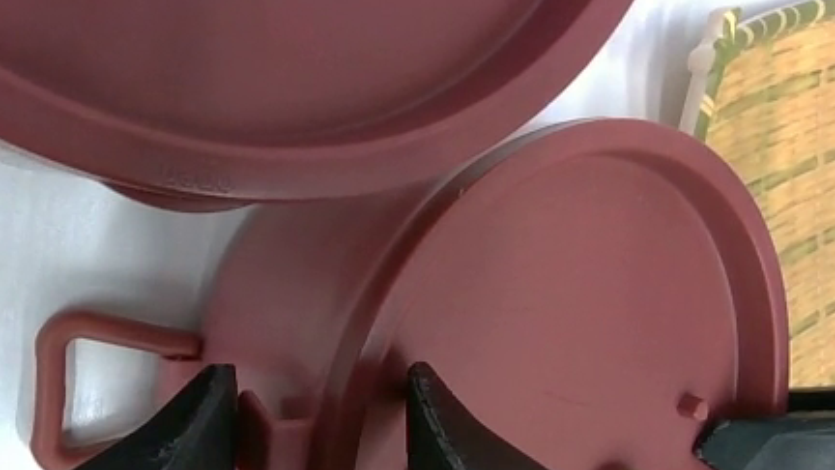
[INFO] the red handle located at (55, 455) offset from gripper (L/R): Left by 5.5 centimeters.
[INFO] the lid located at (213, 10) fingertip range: 8.0 centimeters.
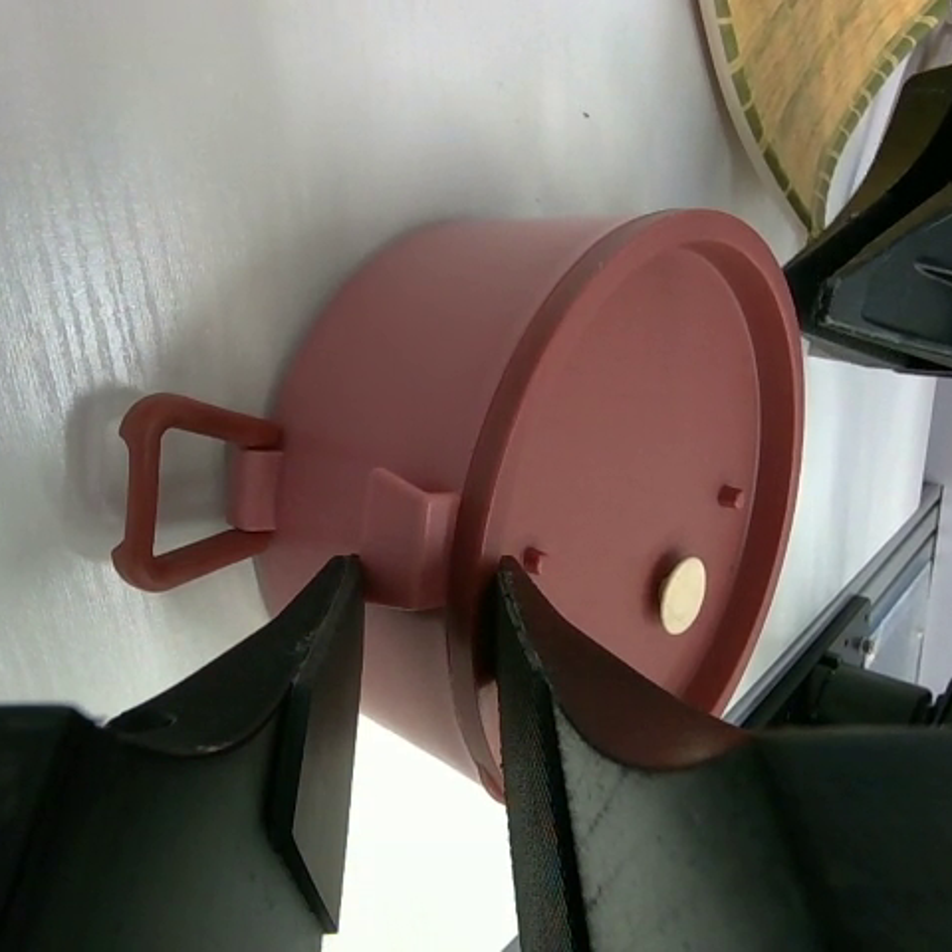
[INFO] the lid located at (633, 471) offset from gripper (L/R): Right by 4.9 centimeters.
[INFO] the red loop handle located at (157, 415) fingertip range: 6.0 centimeters.
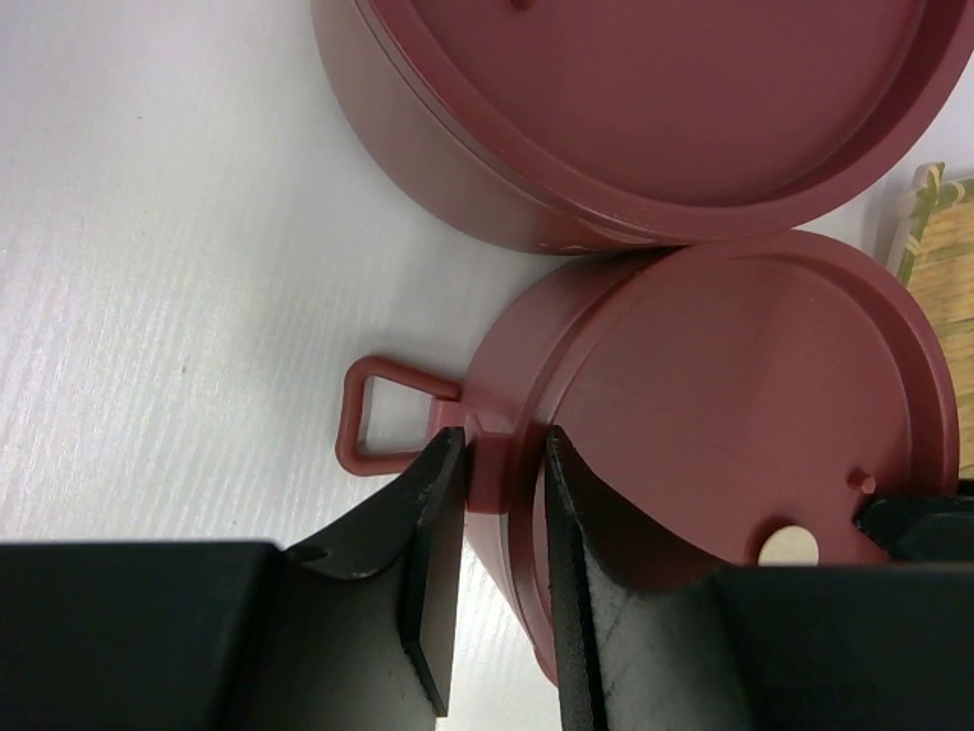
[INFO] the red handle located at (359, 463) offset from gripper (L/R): Left by 4.3 centimeters.
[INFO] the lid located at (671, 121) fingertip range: 8.3 centimeters.
